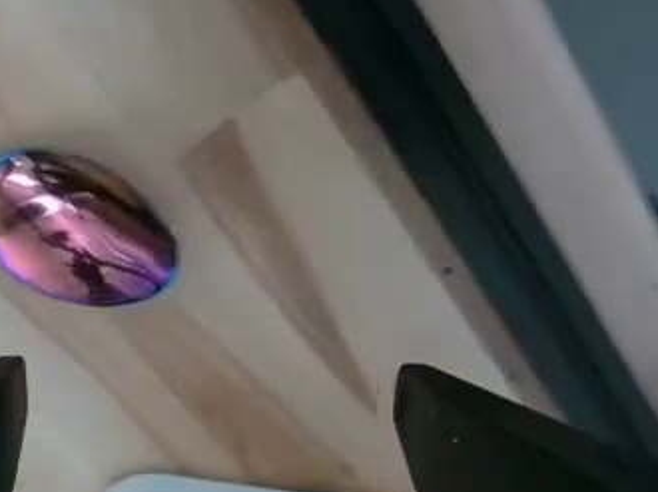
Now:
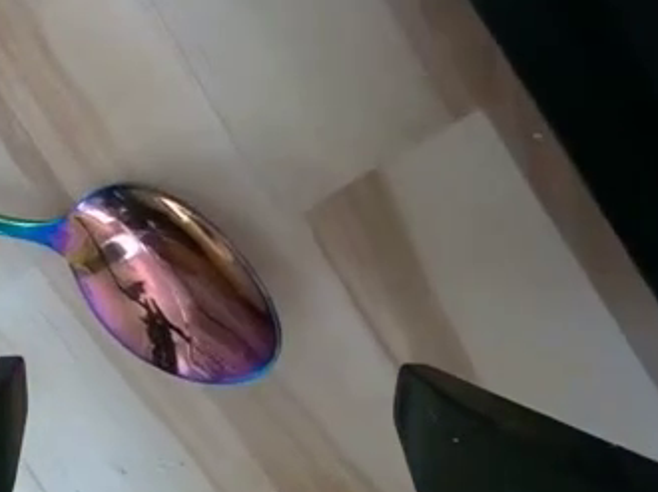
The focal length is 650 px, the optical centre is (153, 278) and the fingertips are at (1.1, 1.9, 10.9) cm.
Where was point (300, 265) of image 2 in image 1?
[177, 202]
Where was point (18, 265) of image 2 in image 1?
out of view
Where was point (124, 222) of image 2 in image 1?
[45, 183]
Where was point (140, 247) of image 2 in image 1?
[61, 204]
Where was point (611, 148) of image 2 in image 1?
[384, 93]
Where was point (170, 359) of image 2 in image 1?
[97, 291]
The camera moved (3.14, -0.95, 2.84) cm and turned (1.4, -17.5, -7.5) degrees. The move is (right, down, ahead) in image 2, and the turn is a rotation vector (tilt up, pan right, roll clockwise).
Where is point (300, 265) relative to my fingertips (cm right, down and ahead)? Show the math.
Same point in image 1: (177, 202)
Lens distortion: small
Corrected for the turn = (177, 202) rotated by (-1.4, 17.5, 7.5) degrees = (393, 231)
Disparity in x = 393 - 300 = 93 px
Pixels from centre = 393 - 153 = 240 px
Depth = (focal length * move right - pixels from centre * move ahead) / disparity = (650 * 3.14 - 240 * 2.84) / 93 = (2041 - 681.6) / 93 = 1359.4 / 93 = 14.6 cm
Right of the camera = (x - centre x) * depth / focal length = (300 - 153) * 14.6 / 650 = 3.3 cm
Down from the camera = (y - centre y) * depth / focal length = (265 - 278) * 14.6 / 650 = -0.3 cm
From the fingertips = (right, down, depth) - fingertips = (3.3, -0.3, 14.6) - (1.1, 1.9, 10.9) = (2.2, -2.2, 3.7) cm
Between the fingers? no
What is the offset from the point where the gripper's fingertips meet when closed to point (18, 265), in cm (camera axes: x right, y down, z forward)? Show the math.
Same point in image 1: out of view, so can't triangulate
Estimated depth ~ 18.4 cm
Right of the camera = (x - centre x) * depth / focal length = (18 - 153) * 18.4 / 650 = -3.8 cm
Down from the camera = (y - centre y) * depth / focal length = (265 - 278) * 18.4 / 650 = -0.4 cm
From the fingertips = (right, down, depth) - fingertips = (-3.8, -0.4, 18.4) - (1.1, 1.9, 10.9) = (-4.9, -2.3, 7.5) cm
Between the fingers? no
